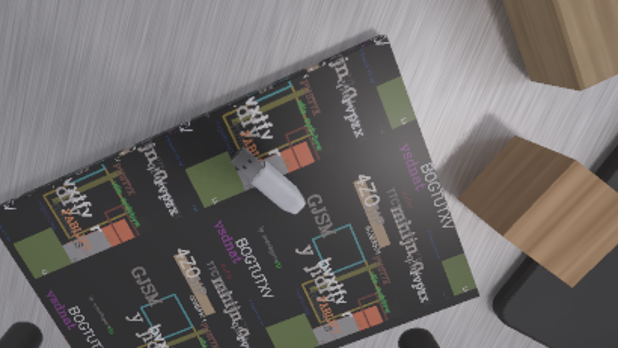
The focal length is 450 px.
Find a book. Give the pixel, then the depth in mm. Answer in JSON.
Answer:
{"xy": [228, 262], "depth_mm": 213}

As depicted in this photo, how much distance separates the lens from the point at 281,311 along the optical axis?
0.23m

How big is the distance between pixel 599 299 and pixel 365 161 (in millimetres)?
139

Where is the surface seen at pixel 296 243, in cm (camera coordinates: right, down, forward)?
(-0.7, 3.2, 21.5)

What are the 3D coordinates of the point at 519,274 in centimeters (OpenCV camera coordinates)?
(10.1, 4.9, 24.1)

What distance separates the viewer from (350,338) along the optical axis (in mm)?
236

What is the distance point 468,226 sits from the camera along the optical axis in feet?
0.77

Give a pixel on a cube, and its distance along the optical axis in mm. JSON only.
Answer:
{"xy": [550, 208], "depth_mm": 191}

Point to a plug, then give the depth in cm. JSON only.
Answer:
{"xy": [269, 181], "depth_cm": 18.9}

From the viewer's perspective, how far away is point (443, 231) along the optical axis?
223 millimetres

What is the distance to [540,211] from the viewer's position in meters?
0.19

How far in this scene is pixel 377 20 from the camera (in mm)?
196

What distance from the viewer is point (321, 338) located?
0.23 meters

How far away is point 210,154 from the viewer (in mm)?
195
